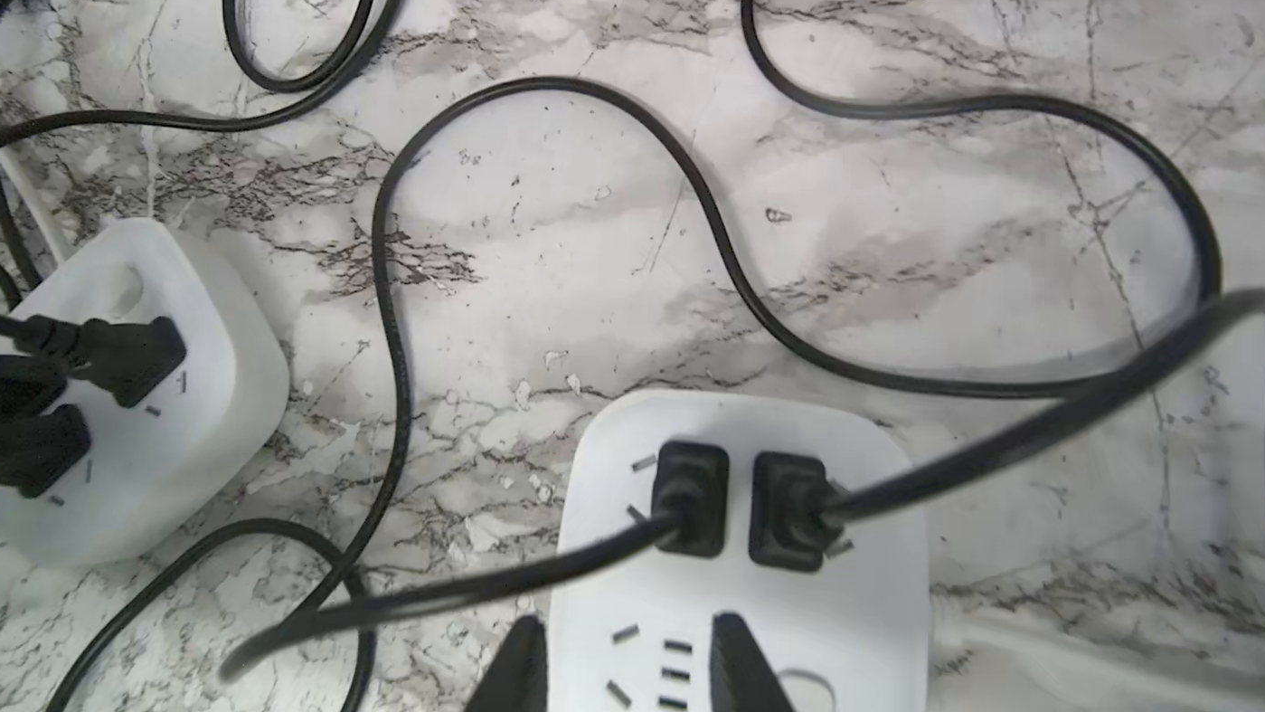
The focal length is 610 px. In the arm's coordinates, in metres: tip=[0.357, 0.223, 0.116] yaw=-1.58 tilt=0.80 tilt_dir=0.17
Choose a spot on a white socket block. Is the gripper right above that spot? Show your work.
White socket block: pixel (168, 450)
Spot straight below the gripper: (681, 606)
Gap right in the image ≈ -0.170 m
Gap up in the image ≈ 0.039 m
Image right, in the arm's axes = (cos(yaw), sin(yaw)) = (cos(-1.58), sin(-1.58)) = (-0.009, -1.000)
Image up, in the arm's axes = (-sin(yaw), cos(yaw)) = (1.000, -0.009)
Move = gap right × image right + gap up × image up = -0.170 × (-0.009, -1.000) + 0.039 × (1.000, -0.009) = (0.041, 0.170) m
Target = tip + move = (0.357, 0.223) + (0.041, 0.170) = (0.398, 0.393) m
Length of the move = √(0.041² + 0.170²) = 0.175 m
Lined up (within 0.02 m)? 0.175 ≥ 0.02, so no
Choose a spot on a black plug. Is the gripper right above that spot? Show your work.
Black plug: pixel (120, 356)
Spot straight below the gripper: (681, 606)
Gap right in the image ≈ -0.178 m
Gap up in the image ≈ 0.065 m
Image right, in the arm's axes = (cos(yaw), sin(yaw)) = (cos(-1.58), sin(-1.58)) = (-0.009, -1.000)
Image up, in the arm's axes = (-sin(yaw), cos(yaw)) = (1.000, -0.009)
Move = gap right × image right + gap up × image up = -0.178 × (-0.009, -1.000) + 0.065 × (1.000, -0.009) = (0.067, 0.177) m
Target = tip + move = (0.357, 0.223) + (0.067, 0.177) = (0.424, 0.400) m
Length of the move = √(0.067² + 0.177²) = 0.189 m
Lined up (within 0.02 m)? 0.189 ≥ 0.02, so no
